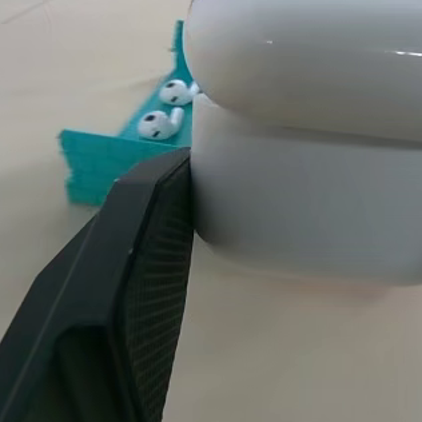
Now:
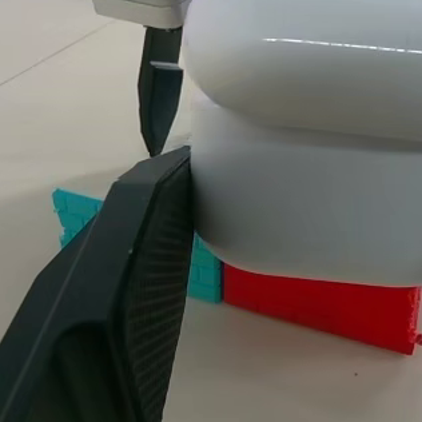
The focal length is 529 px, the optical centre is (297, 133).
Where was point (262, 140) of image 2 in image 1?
moved
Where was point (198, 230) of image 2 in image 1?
on the gripper
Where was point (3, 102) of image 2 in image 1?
[0, 46]
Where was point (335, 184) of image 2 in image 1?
moved
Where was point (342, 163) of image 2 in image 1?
moved
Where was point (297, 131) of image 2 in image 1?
moved
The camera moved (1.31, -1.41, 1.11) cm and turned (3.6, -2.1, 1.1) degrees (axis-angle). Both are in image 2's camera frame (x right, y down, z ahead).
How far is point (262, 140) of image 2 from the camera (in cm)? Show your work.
Match in image 1: it moved, so can't triangulate
Estimated depth ≈ 8.4 cm
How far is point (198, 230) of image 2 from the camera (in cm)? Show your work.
Match in image 1: it moves with the camera, so can't triangulate
Estimated depth ≈ 9.4 cm
